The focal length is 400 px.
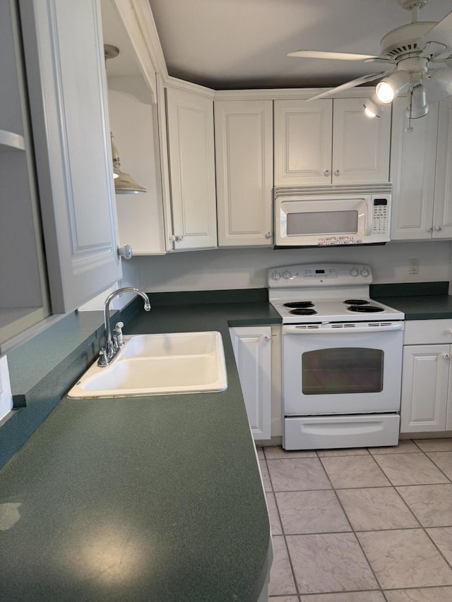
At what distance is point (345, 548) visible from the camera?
6.14ft

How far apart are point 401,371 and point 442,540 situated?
1.00 m

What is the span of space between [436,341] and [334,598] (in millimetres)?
1650

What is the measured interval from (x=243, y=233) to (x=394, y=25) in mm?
1387

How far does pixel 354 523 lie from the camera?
2.02 m

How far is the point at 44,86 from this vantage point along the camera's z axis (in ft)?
2.01

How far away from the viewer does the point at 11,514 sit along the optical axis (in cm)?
82

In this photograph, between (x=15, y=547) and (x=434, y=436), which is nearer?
(x=15, y=547)

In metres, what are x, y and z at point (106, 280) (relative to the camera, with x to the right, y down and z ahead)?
(-0.28, -0.05, 0.95)

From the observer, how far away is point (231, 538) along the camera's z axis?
73 cm

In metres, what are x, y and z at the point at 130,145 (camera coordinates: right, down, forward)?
(-0.54, -0.88, 2.28)

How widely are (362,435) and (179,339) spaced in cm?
143

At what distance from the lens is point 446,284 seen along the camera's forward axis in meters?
3.22

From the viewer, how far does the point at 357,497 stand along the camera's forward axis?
2211 mm

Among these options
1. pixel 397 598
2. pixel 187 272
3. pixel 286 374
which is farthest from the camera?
pixel 187 272

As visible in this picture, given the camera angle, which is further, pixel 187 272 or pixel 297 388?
pixel 187 272

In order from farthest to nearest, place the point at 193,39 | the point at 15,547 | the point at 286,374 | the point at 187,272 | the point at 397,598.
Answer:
the point at 187,272
the point at 286,374
the point at 193,39
the point at 397,598
the point at 15,547

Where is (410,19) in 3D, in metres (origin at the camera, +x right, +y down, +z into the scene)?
(0.86, -1.31, 1.88)

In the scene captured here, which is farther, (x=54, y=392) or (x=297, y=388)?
(x=297, y=388)

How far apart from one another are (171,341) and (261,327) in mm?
658

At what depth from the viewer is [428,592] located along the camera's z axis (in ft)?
5.37

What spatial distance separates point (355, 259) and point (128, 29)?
2.25 m

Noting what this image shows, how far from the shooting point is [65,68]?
725 mm
